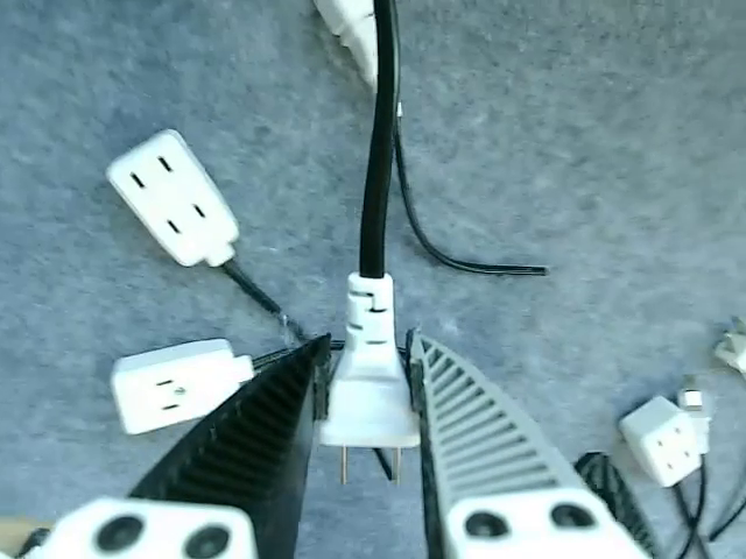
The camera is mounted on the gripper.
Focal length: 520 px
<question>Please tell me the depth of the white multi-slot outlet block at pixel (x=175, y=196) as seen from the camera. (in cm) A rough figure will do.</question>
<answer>About 21 cm from the camera.</answer>
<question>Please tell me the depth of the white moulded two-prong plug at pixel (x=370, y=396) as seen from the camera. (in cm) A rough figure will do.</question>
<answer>About 12 cm from the camera.</answer>
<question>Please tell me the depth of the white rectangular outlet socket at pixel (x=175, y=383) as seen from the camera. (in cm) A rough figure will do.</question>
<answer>About 23 cm from the camera.</answer>
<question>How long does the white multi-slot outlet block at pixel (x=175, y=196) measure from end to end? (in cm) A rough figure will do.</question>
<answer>5 cm or so.</answer>
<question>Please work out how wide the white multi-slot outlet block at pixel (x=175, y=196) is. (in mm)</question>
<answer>I'd put it at 31 mm.</answer>
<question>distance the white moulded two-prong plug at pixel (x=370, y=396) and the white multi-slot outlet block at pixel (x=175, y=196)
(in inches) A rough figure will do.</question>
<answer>My estimate is 5 in.</answer>
